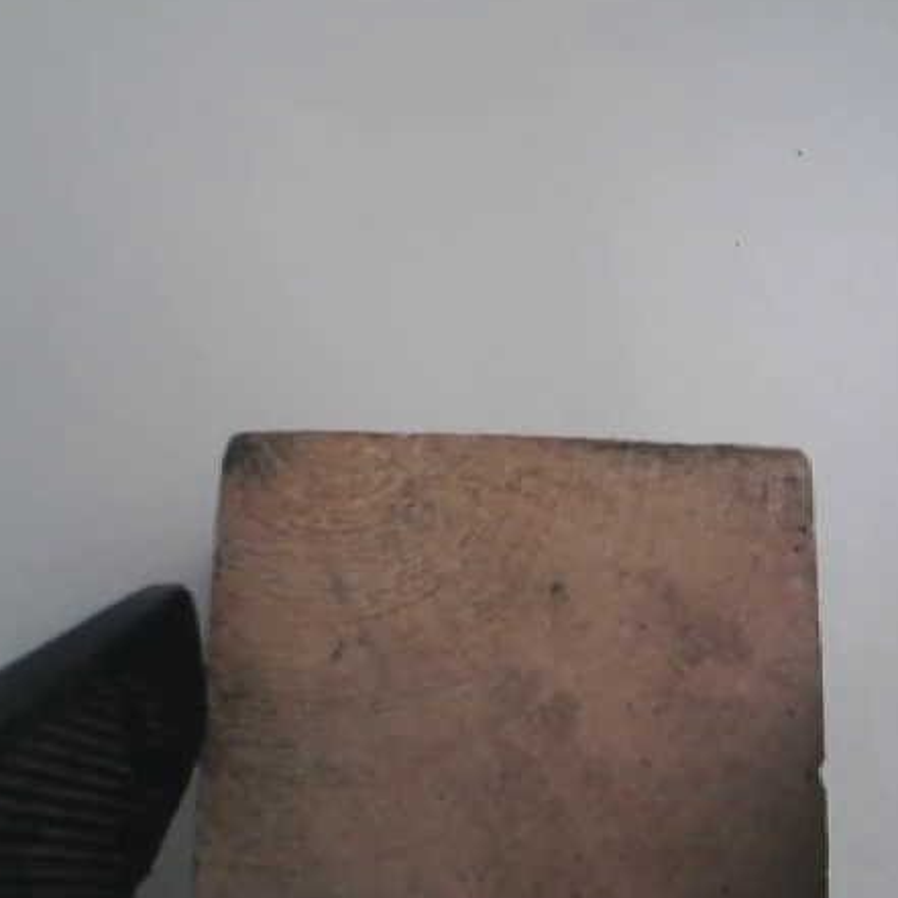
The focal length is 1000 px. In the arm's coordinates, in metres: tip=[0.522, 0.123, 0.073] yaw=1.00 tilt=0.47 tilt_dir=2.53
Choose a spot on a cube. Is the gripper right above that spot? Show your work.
Cube: pixel (512, 699)
Going straight down, the gripper lands at: (563, 707)
Gap right in the picture ~ -0.006 m
Gap up in the picture ~ 0.001 m
Picture right, in the arm's axes = (cos(yaw), sin(yaw)) = (cos(1.00), sin(1.00)) = (0.540, 0.841)
Picture up, in the arm's axes = (-sin(yaw), cos(yaw)) = (-0.841, 0.540)
Move = gap right * picture right + gap up * picture up = -0.006 * (0.540, 0.841) + 0.001 * (-0.841, 0.540) = (-0.004, -0.005) m
Goal = tip + move = (0.522, 0.123) + (-0.004, -0.005) = (0.518, 0.118) m
Distance to move = sqrt((-0.004)**2 + (-0.005)**2) = 0.006 m
Lined up (within 0.02 m)? 0.006 < 0.02, so yes
